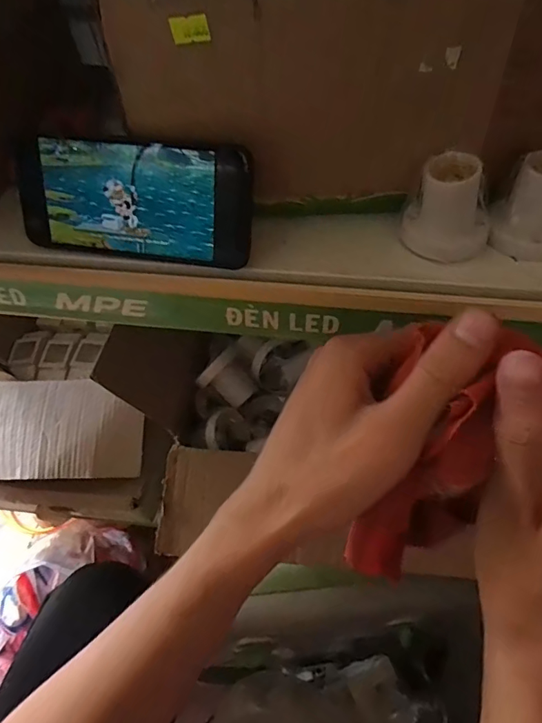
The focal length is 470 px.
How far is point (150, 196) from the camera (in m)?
0.315
